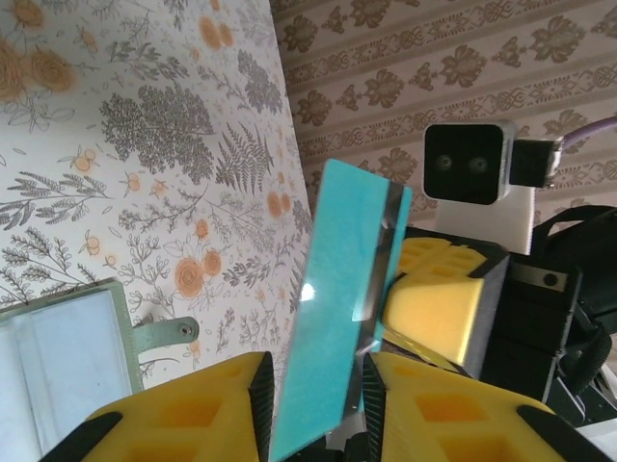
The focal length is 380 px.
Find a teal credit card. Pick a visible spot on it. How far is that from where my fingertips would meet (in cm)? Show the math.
Where the fingertips would meet: pixel (319, 368), depth ~ 9.4 cm
Teal credit card: pixel (362, 207), depth ~ 11.4 cm
Forward = object depth - fingertip depth = 11.4 - 9.4 = 2.0 cm
Right of the fingertips ~ 1.4 cm
Down from the fingertips ~ -4.2 cm
Distance = sqrt(forward**2 + right**2 + down**2) = sqrt(2.0**2 + 1.4**2 + (-4.2)**2) = 4.9 cm
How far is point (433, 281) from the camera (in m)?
0.138
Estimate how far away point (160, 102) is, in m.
0.367
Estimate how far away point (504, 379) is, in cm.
17.5
